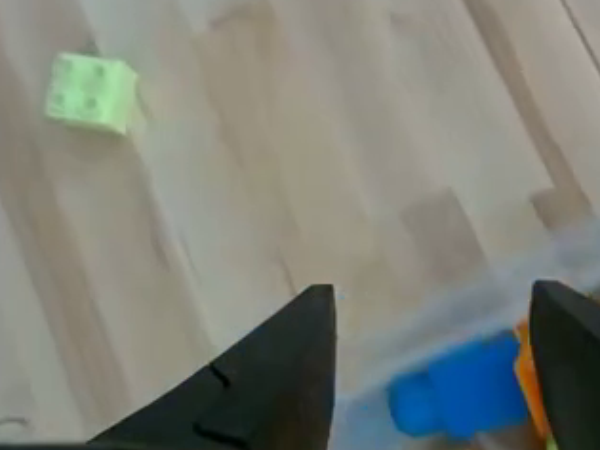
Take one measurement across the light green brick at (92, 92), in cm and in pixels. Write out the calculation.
True size ≈ 3.3 cm
Edge pixels: (86, 125), (99, 58)
Size in pixels = √((99 - 86)² + (125 - 58)²) = 68 px
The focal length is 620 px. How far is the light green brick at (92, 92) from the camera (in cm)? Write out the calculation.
Depth = focal length · true size / size in pixels = 620 · 3.3 / 68 = 30.1 cm
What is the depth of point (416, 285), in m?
0.29
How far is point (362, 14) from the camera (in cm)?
31.0
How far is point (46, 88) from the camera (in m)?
0.31
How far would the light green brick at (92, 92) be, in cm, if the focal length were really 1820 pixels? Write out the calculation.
Depth = focal length · true size / size in pixels = 1820 · 3.3 / 68 = 88.3 cm
